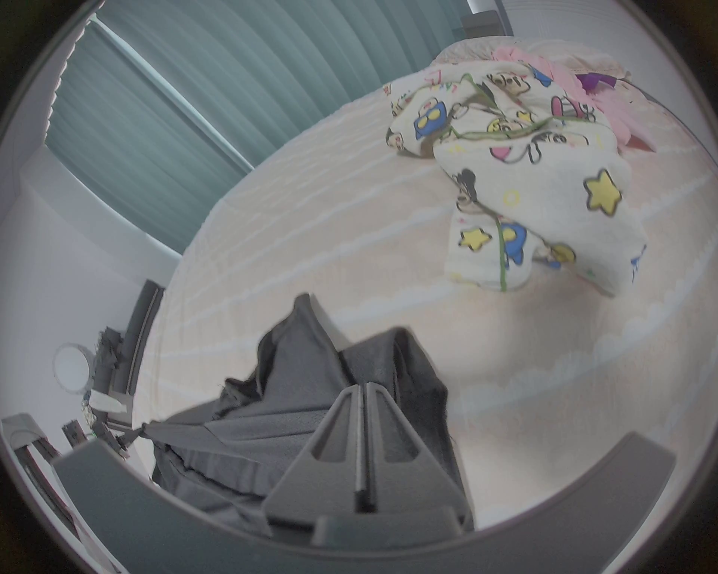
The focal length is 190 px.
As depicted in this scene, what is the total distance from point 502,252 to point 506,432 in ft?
0.344

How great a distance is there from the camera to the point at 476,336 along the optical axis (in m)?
0.107

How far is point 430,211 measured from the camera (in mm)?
169

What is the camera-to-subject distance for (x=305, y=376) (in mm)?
143

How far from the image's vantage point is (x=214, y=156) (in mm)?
1073

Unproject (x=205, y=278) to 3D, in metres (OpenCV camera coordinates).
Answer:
(-0.393, -0.022, 0.421)

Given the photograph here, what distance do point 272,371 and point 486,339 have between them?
17.5cm

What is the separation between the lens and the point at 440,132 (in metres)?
0.165

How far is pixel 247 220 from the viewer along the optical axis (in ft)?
1.452

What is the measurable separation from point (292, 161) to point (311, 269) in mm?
508

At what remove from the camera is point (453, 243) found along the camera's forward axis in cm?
13.1

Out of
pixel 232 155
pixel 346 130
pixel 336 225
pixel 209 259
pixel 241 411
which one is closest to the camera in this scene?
pixel 241 411

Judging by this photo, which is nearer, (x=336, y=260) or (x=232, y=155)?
(x=336, y=260)

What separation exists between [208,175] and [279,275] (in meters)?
1.717

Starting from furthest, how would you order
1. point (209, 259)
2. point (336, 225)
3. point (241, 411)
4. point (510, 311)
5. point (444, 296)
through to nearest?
point (209, 259)
point (336, 225)
point (241, 411)
point (444, 296)
point (510, 311)

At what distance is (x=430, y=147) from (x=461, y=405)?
24.9 centimetres

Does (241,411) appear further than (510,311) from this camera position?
Yes

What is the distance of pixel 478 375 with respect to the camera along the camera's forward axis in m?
0.097

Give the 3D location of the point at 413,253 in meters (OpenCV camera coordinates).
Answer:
(0.046, -0.028, 0.157)

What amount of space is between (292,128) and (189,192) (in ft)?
3.640

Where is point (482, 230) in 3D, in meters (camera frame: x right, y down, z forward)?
(0.089, -0.041, 0.121)

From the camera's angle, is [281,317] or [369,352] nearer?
[369,352]

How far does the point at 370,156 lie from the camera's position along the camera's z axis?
0.283 metres
